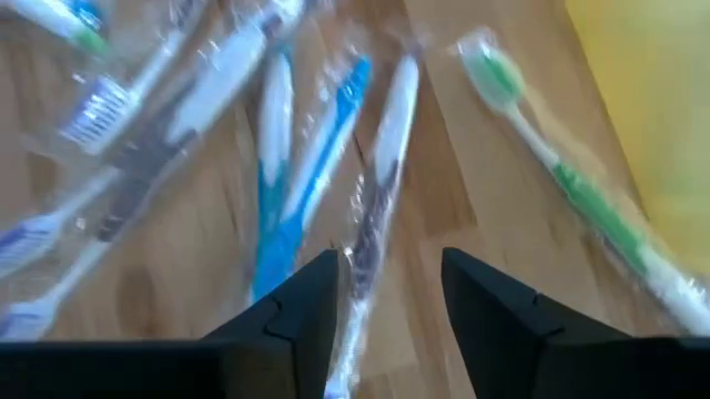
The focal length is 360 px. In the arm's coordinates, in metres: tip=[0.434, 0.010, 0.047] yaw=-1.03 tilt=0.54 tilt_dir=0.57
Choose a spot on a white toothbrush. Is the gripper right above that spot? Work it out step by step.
White toothbrush: pixel (377, 211)
Spot straight below the gripper: (388, 261)
Offset right in the image ~ -0.005 m
Offset up in the image ~ 0.021 m
Image right, in the arm's axes = (cos(yaw), sin(yaw)) = (cos(-1.03), sin(-1.03)) = (0.515, -0.857)
Image up, in the arm's axes = (-sin(yaw), cos(yaw)) = (0.857, 0.515)
Move = offset right * image right + offset up * image up = -0.005 * (0.515, -0.857) + 0.021 * (0.857, 0.515) = (0.015, 0.015) m
Goal = tip + move = (0.434, 0.010) + (0.015, 0.015) = (0.449, 0.025) m
Length of the move = sqrt(0.015**2 + 0.015**2) = 0.021 m
Lined up (within 0.02 m)? 0.021 >= 0.02, so no
